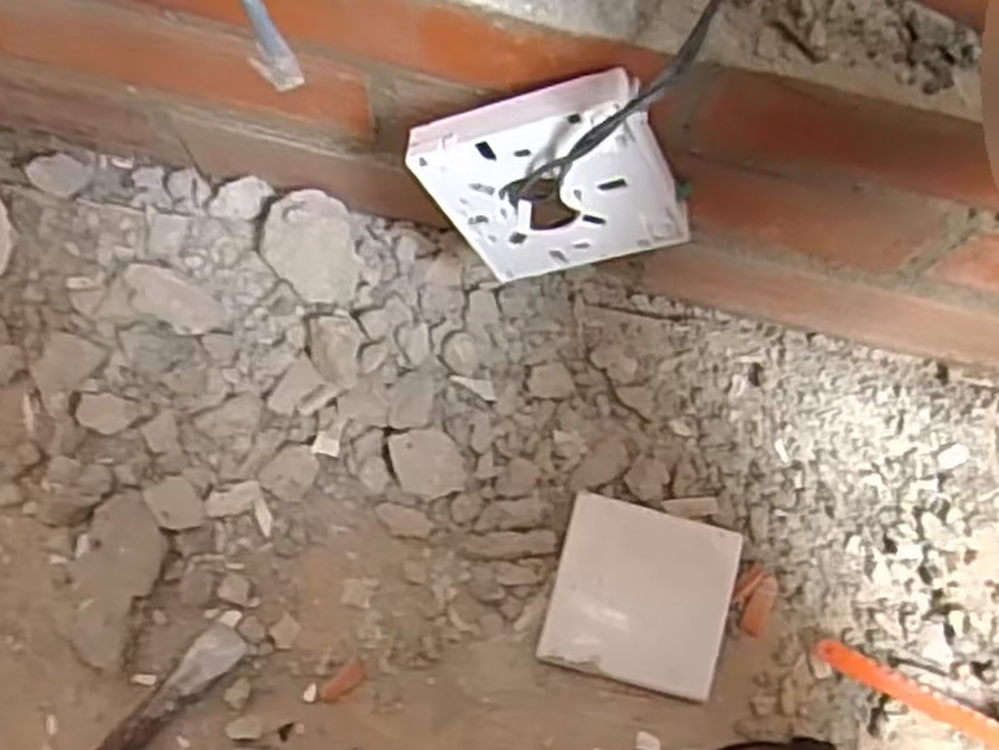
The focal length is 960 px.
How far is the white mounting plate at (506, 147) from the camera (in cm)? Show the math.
Opposite edges: (417, 182), (649, 115)
True size ≈ 9.5 cm
Size in pixels = √((649 − 417)² + (182 − 115)²) = 241 px
Distance from the camera = focal length × true size / size in pixels = 960 × 9.5 / 241 = 37.8 cm
